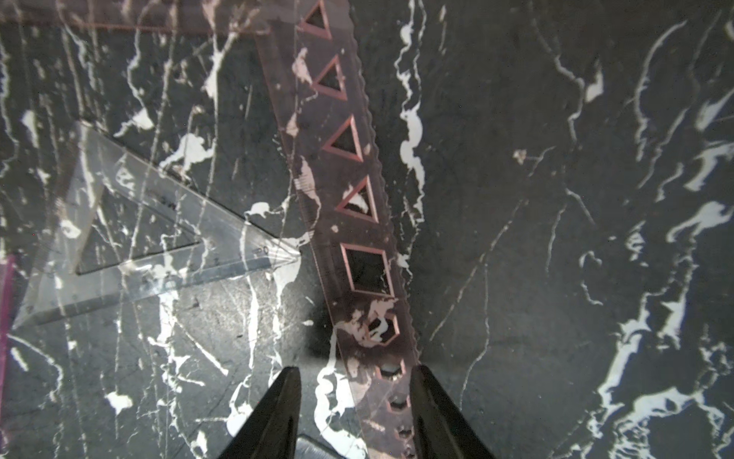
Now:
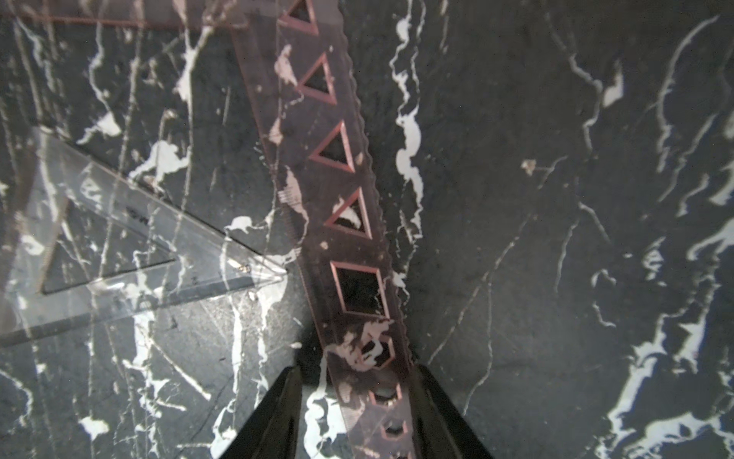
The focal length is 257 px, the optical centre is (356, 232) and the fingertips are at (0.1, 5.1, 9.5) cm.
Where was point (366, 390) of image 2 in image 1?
[372, 366]
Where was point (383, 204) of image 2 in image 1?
[389, 191]
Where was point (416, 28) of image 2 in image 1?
[418, 32]
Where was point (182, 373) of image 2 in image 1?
[202, 350]
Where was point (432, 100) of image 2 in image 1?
[433, 96]
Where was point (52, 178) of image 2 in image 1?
[90, 167]
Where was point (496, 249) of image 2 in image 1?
[491, 232]
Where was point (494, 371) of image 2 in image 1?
[491, 347]
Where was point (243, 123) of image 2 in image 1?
[263, 118]
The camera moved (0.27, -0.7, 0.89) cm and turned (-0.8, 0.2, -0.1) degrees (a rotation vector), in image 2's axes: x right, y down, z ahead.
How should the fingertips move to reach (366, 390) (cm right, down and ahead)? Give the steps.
Same point in image 1: (372, 366)
Lens distortion: small
With the camera's turn undone = (372, 366) rotated by (0.8, -0.2, 0.1) degrees = (371, 361)
Shift in y = 361 - 390 = -29 px
Pixels from centre = 361 - 232 = 129 px
Depth = (focal length · move down - pixels from centre · move ahead) / shift = (257 · (-0.7) - 129 · 0.89) / (-29) = (-179.9 - 114.81) / (-29) = -294.71 / (-29) = 10.2 cm
Right of the camera ≈ 0.4 cm
Down from the camera ≈ 5.9 cm
From the fingertips = (right, down, depth) - fingertips = (0.4, 5.9, 10.2) - (0.1, 5.1, 9.5) = (0.3, 0.8, 0.7) cm
Is that point where the fingertips would close? maybe
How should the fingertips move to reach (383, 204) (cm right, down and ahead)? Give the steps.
Same point in image 1: (389, 191)
Lens distortion: small
With the camera's turn undone = (389, 191) rotated by (0.8, -0.2, 0.1) degrees = (388, 187)
Shift in y = 187 - 204 = -17 px
Pixels from centre = 187 - 232 = -45 px
Depth = (focal length · move down - pixels from centre · move ahead) / shift = (257 · (-0.7) - (-45) · 0.89) / (-17) = (-179.9 - (-40.05)) / (-17) = -139.85 / (-17) = 8.2 cm
Right of the camera = (x - centre x) · depth / focal length = (383 - 356) · 8.2 / 257 = 0.9 cm
Down from the camera = (y - centre y) · depth / focal length = (204 - 232) · 8.2 / 257 = -0.9 cm
From the fingertips = (right, down, depth) - fingertips = (0.9, -0.9, 8.2) - (0.1, 5.1, 9.5) = (0.8, -6.0, -1.3) cm
Is that point where the fingertips would close? no
